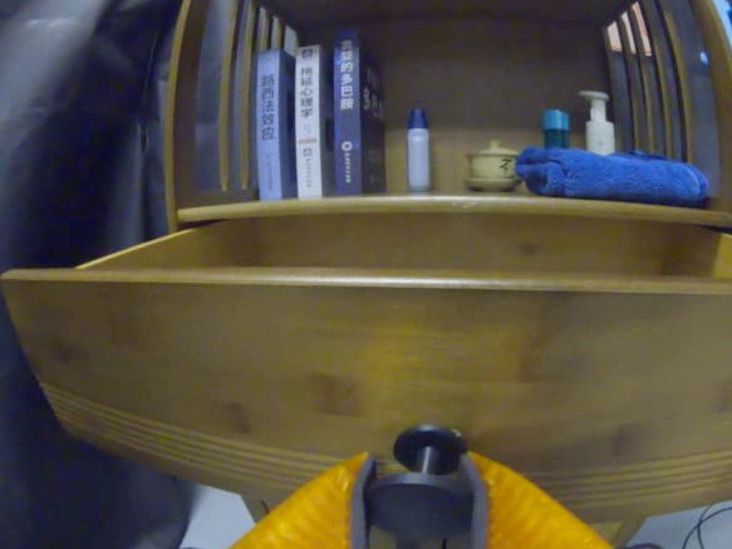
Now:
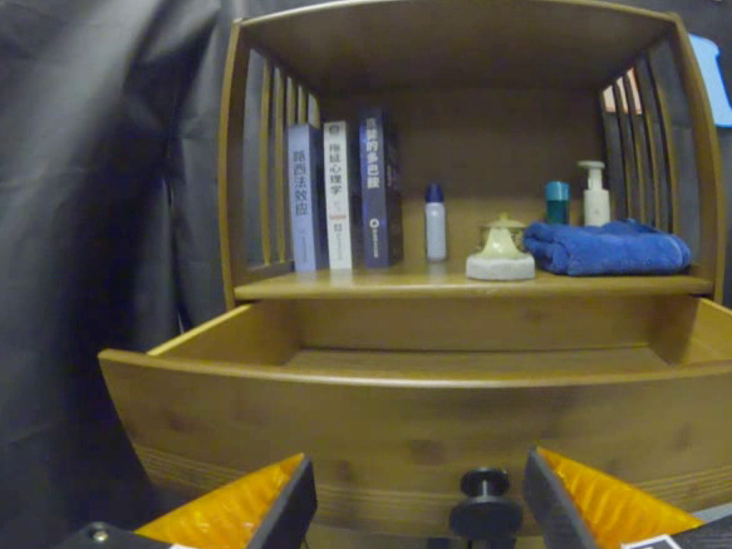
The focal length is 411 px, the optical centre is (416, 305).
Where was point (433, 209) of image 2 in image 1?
[416, 134]
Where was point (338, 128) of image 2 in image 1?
[311, 52]
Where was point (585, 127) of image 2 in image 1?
[588, 63]
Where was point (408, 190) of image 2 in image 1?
[392, 120]
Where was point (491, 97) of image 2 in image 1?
[484, 29]
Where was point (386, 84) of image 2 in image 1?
[368, 15]
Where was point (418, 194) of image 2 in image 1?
[402, 122]
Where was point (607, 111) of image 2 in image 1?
[611, 48]
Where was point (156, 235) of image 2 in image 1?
[122, 179]
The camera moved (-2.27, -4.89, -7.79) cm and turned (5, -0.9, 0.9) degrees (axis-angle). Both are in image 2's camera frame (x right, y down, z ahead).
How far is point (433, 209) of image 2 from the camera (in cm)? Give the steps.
Match in image 1: (416, 134)
Lens distortion: too large to triangulate
Estimated depth: about 64.4 cm
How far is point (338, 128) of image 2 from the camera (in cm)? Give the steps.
Match in image 1: (311, 52)
Lens distortion: too large to triangulate
Estimated depth: about 56.2 cm
